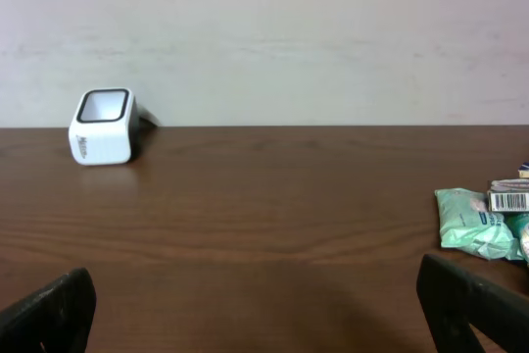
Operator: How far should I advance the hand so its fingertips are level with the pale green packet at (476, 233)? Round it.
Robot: About 19cm
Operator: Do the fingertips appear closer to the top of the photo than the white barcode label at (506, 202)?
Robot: No
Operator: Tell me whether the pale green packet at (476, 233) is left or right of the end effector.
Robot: Right
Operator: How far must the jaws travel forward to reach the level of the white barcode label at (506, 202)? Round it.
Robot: About 22cm
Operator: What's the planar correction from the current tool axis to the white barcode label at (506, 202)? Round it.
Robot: 27cm to the right, 9cm down
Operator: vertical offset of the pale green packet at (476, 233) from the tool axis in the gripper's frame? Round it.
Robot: 11cm down
